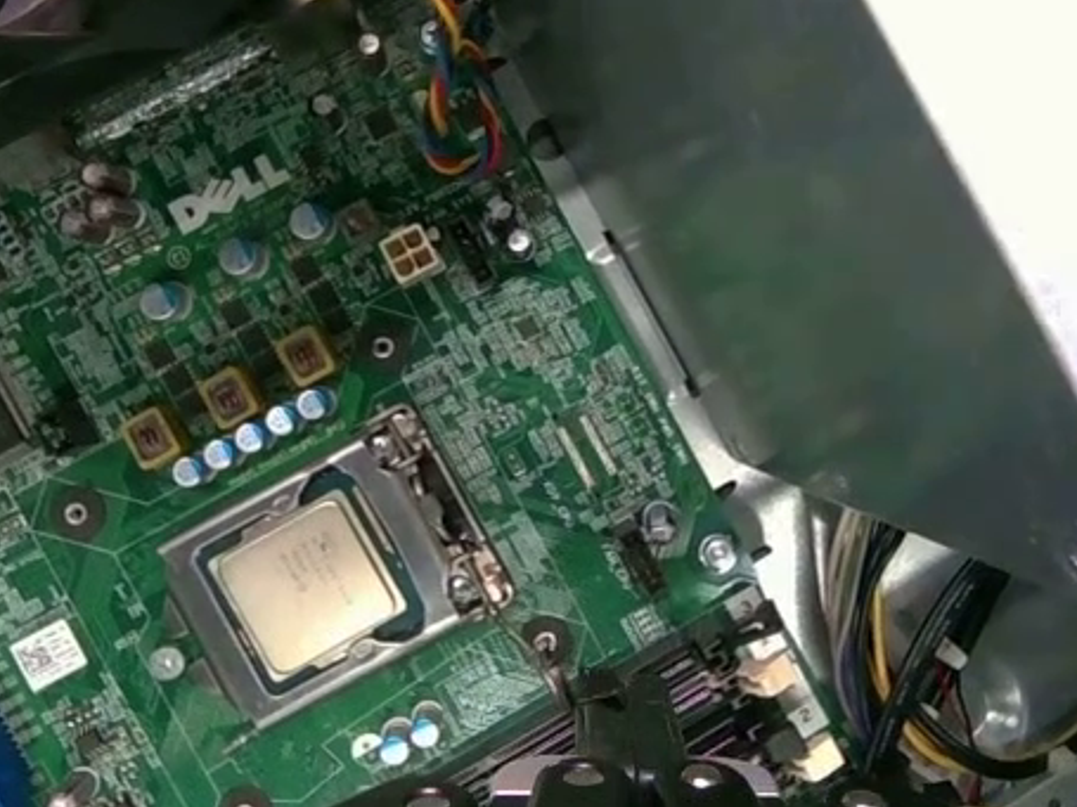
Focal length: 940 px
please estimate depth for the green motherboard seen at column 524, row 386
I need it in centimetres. ~21.1 centimeters
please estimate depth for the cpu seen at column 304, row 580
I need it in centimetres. ~20.1 centimeters
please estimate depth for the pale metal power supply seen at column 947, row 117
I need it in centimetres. ~7.3 centimeters
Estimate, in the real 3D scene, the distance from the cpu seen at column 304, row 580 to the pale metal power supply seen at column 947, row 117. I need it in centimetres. ~16.9 centimeters
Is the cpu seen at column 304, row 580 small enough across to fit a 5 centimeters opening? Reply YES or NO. YES
